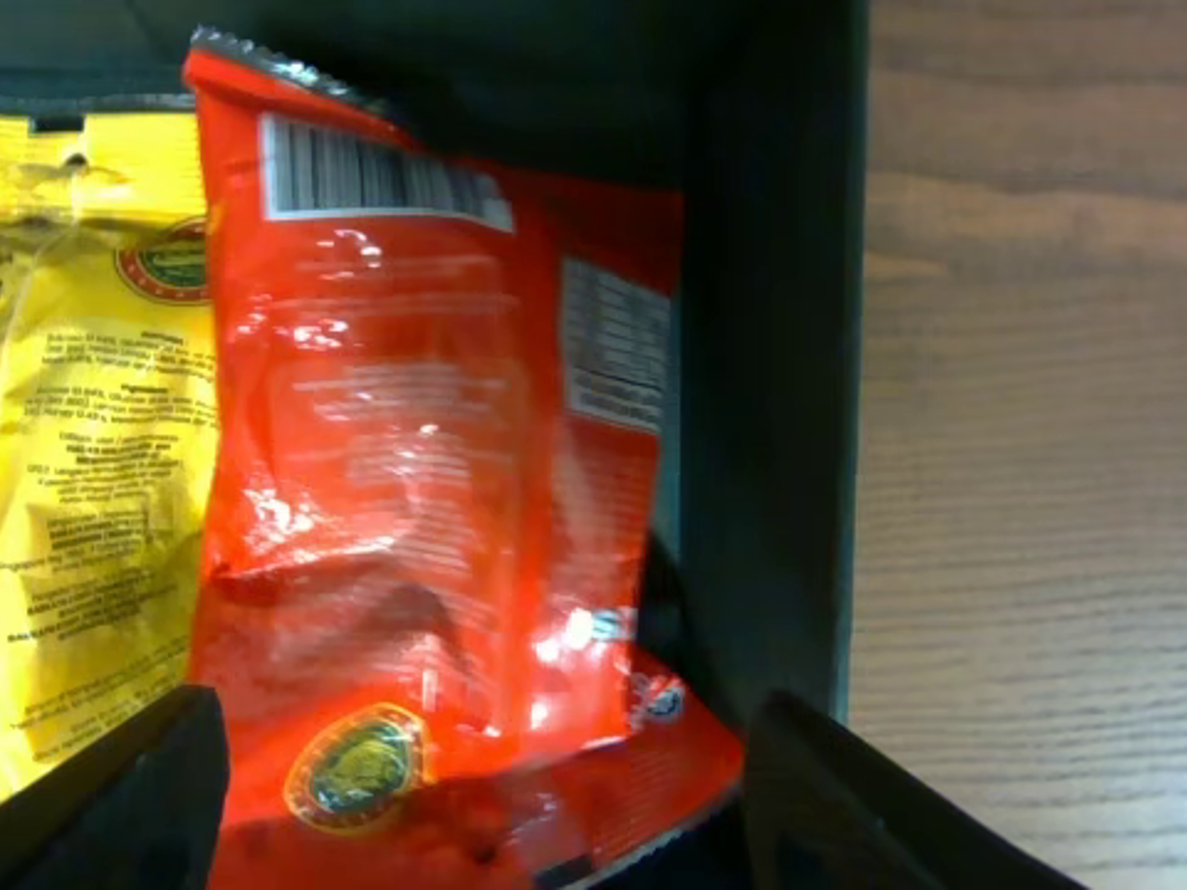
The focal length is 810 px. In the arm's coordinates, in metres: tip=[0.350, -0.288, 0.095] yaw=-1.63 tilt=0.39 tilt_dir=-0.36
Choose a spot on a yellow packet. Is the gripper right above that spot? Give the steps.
Yellow packet: at (18, 312)
Where the gripper would land: (438, 609)
Offset right in the picture ≈ -0.078 m
Offset up in the picture ≈ 0.053 m
Picture right, in the arm's axes = (cos(yaw), sin(yaw)) = (cos(-1.63), sin(-1.63)) = (-0.059, -0.998)
Picture up, in the arm's axes = (-sin(yaw), cos(yaw)) = (0.998, -0.059)
Move = offset right × picture right + offset up × picture up = -0.078 × (-0.059, -0.998) + 0.053 × (0.998, -0.059) = (0.057, 0.075) m
Goal = tip + move = (0.350, -0.288) + (0.057, 0.075) = (0.407, -0.213) m
Distance to move = √(0.057² + 0.075²) = 0.094 m
Lined up (within 0.02 m)? 0.094 ≥ 0.02, so no
